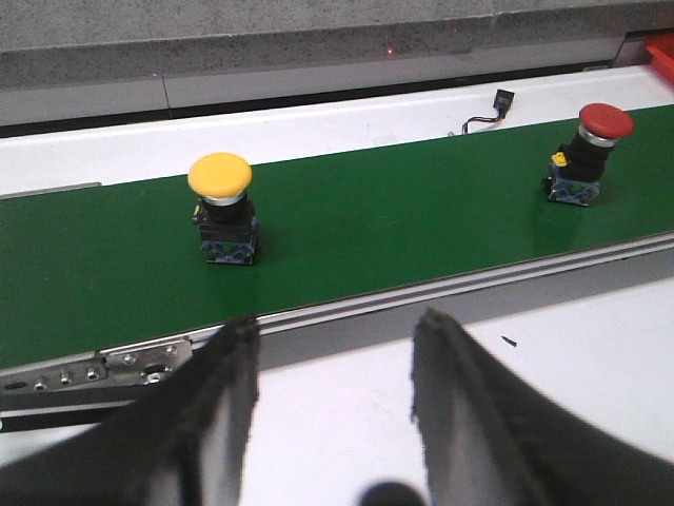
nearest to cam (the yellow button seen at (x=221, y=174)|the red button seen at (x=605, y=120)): yellow button
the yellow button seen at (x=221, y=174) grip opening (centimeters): 3.6
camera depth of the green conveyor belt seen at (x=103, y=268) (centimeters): 35.2
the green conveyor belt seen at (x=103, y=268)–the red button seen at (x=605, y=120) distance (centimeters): 36.5
